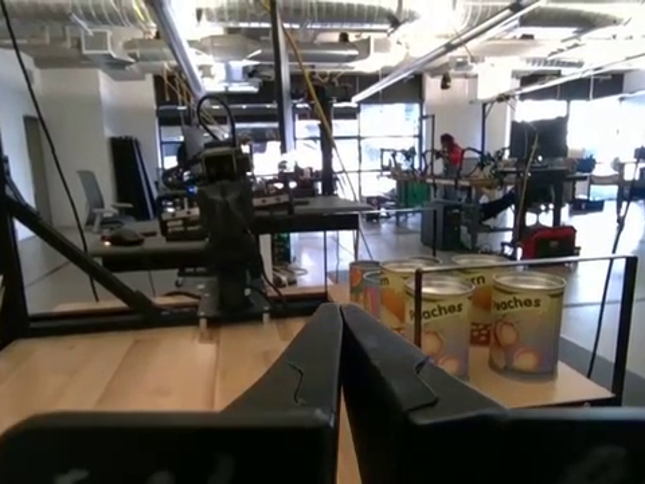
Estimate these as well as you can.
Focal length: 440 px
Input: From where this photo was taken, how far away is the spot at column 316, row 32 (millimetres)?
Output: Roughly 5027 mm from the viewpoint.
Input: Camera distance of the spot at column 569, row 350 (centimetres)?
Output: It's about 256.2 cm away.
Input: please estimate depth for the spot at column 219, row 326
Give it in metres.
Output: Close to 0.737 m.
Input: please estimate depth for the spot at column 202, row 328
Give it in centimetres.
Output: The camera is 72.1 cm from the spot at column 202, row 328.
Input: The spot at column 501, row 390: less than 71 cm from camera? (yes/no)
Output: Yes
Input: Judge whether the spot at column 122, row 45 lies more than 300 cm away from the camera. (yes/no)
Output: Yes
